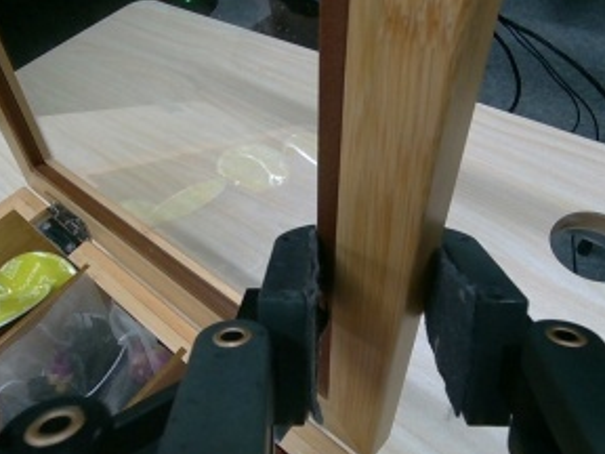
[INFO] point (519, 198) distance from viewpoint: 0.28 m
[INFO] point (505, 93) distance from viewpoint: 1.27 m
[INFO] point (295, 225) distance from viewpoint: 0.30 m
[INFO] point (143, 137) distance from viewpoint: 0.38 m
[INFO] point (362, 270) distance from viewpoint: 0.09 m
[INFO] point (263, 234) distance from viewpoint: 0.30 m
